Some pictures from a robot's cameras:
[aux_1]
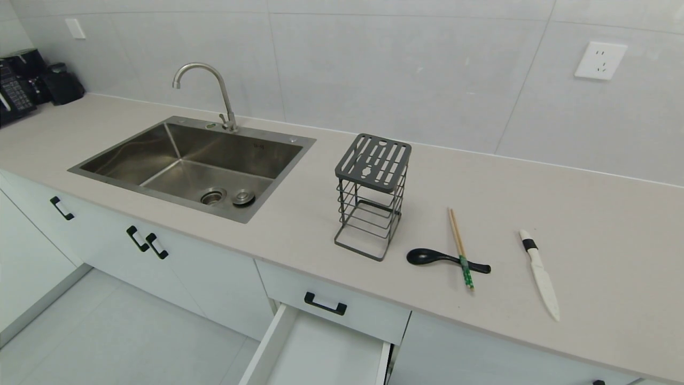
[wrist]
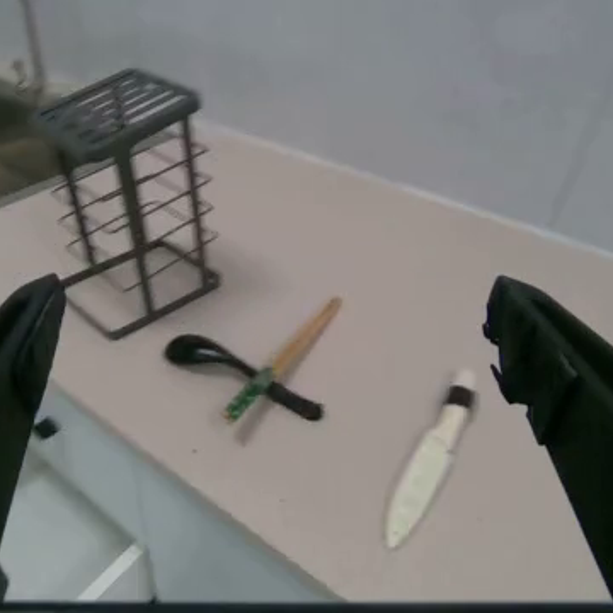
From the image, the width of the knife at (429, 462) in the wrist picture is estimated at 1.2 inches.
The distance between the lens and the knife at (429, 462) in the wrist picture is 17.6 inches.
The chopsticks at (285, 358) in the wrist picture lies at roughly 20.8 inches from the camera.
